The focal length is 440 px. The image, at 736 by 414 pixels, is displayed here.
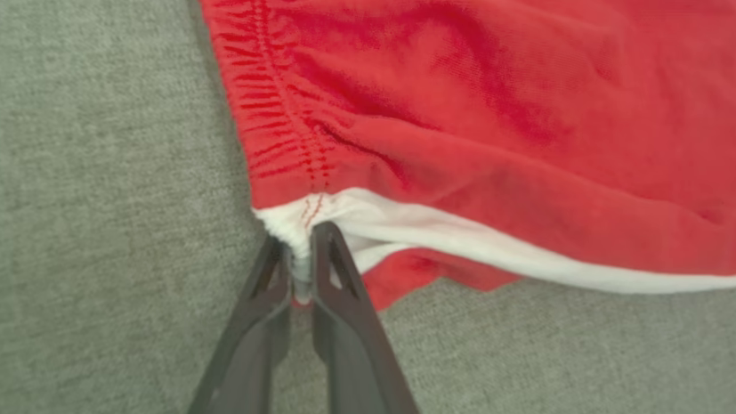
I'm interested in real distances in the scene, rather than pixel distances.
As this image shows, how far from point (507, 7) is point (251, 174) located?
7.6 cm

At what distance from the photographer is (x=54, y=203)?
7.8cm

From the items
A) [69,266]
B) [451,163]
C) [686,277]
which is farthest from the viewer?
[686,277]

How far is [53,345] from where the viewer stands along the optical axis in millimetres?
75

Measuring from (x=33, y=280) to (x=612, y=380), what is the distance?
0.141 meters

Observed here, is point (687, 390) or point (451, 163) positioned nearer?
point (451, 163)

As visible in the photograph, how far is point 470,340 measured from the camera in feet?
0.362

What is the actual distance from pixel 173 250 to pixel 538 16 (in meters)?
0.106

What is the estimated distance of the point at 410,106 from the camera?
105 mm

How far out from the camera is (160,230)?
8.5 cm

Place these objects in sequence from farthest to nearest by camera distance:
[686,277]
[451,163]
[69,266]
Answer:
[686,277], [451,163], [69,266]

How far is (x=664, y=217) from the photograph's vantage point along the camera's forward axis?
128mm

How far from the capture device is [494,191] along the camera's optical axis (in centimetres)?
11.0

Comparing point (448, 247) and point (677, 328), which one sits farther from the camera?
point (677, 328)

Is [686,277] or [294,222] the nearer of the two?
[294,222]

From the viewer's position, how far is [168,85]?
90 millimetres

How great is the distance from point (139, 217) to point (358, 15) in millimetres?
68

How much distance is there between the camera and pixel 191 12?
9.4cm

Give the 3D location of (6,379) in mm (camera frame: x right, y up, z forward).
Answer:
(-67, -33, 72)

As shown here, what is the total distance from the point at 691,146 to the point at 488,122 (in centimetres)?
6.9

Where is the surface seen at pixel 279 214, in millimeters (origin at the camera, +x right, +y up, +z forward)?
(-19, -1, 90)

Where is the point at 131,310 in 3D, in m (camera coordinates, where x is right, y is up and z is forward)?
(-0.047, -0.021, 0.081)

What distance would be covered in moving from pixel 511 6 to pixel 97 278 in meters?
0.115
